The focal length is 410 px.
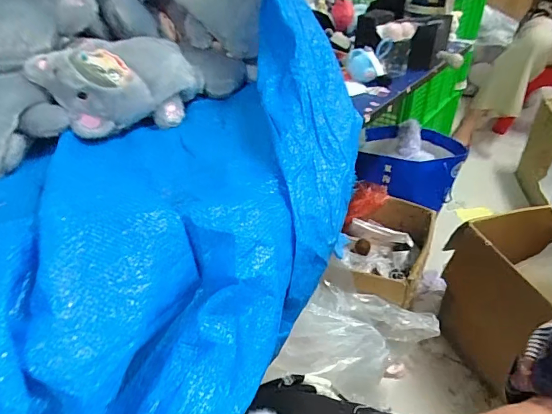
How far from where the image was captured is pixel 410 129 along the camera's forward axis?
107.7cm

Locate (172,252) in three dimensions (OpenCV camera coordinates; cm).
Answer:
(-7.6, 3.4, 30.0)

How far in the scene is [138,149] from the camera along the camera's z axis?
45.7 cm

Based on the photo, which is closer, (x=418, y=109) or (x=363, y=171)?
(x=363, y=171)

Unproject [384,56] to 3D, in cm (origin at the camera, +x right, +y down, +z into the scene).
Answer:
(18.8, -26.1, 71.2)

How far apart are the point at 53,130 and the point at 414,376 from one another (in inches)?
30.71

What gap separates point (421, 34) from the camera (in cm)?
73.5

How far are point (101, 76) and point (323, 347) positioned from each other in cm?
44.5

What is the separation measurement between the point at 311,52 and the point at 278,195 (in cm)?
21.9

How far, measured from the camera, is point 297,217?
368 millimetres

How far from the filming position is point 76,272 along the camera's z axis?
0.871 feet

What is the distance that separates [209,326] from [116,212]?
108 millimetres

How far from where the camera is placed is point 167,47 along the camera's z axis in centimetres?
53.2

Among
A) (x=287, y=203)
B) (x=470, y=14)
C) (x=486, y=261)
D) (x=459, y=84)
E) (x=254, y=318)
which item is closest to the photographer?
(x=254, y=318)

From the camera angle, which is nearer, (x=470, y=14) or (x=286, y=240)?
(x=286, y=240)

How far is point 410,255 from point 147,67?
67.1cm

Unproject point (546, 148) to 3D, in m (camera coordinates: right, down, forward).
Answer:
(0.833, -0.180, 1.261)

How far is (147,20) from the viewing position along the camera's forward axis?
1.947 feet

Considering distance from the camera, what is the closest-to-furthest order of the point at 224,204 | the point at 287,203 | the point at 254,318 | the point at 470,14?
the point at 254,318 < the point at 224,204 < the point at 287,203 < the point at 470,14

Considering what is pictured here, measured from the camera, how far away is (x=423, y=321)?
69.5 cm

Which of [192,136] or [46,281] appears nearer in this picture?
[46,281]

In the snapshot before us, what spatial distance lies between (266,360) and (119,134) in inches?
12.91

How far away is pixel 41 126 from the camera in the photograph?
1.404 ft
